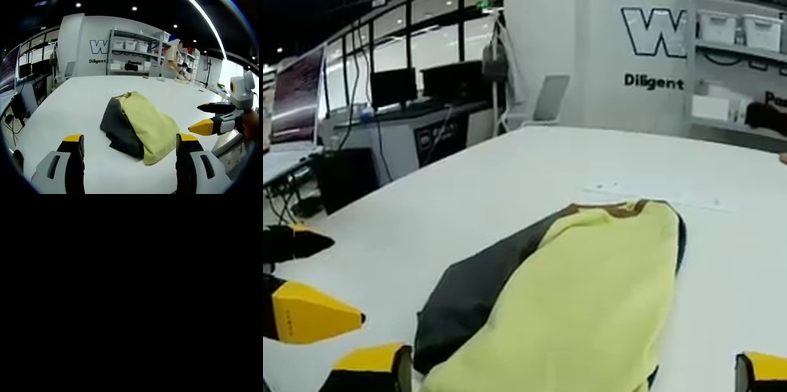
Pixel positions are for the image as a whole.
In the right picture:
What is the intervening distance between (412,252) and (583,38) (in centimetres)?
261.6

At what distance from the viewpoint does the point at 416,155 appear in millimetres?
2185

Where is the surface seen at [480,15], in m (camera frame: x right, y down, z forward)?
(-0.613, -2.264, 3.334)

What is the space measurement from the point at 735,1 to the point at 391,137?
9.931 feet

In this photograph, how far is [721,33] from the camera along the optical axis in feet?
5.067

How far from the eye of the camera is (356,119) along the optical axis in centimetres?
251.7

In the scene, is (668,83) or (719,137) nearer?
(719,137)

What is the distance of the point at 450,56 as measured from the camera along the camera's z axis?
3714 millimetres

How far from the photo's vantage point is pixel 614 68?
249.0 cm

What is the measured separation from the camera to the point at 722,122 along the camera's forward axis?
5.526 ft

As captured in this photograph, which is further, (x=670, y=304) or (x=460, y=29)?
(x=460, y=29)

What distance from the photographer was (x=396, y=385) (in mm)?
77

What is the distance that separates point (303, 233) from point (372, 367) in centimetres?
20.4

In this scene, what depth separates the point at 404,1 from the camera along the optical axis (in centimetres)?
365.0

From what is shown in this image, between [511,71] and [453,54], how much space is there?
1.648 m

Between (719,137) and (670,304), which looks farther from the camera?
(719,137)

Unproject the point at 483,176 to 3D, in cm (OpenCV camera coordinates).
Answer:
(-9.3, -4.2, 68.5)
